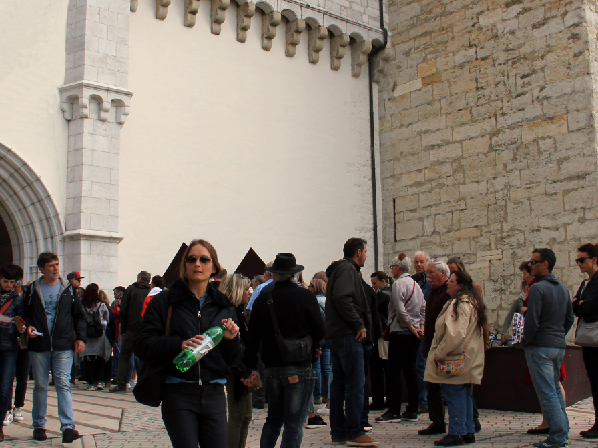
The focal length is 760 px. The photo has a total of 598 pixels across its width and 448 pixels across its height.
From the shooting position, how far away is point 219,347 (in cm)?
347

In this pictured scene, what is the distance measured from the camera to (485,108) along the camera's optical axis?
13921mm

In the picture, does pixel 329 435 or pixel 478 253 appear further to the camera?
pixel 478 253

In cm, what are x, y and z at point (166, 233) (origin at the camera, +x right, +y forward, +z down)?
(-222, 1263, 15)

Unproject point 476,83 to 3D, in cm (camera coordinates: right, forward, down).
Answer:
(323, 1409, -257)

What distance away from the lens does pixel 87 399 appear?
8715mm

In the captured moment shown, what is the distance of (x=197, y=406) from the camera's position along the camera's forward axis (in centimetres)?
331

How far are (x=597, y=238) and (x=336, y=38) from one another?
6552 millimetres

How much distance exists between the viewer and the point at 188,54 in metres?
13.4

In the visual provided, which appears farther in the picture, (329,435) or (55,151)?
(55,151)

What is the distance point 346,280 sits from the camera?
5682 millimetres

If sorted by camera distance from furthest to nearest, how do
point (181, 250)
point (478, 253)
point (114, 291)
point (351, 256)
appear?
point (478, 253), point (114, 291), point (181, 250), point (351, 256)

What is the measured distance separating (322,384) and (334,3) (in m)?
9.55

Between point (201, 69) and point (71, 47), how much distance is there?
8.23ft

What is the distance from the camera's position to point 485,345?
5.96 meters

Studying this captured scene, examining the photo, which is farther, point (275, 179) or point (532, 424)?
point (275, 179)

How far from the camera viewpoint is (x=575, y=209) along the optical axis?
490 inches

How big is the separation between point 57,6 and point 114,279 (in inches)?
173

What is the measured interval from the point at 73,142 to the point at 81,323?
20.4 feet

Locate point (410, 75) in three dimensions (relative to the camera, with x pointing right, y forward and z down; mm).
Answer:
(2220, 15446, -2975)

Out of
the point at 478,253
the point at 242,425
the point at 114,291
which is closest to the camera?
the point at 242,425

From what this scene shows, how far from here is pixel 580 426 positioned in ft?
20.9

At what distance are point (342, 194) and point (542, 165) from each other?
4.00 metres
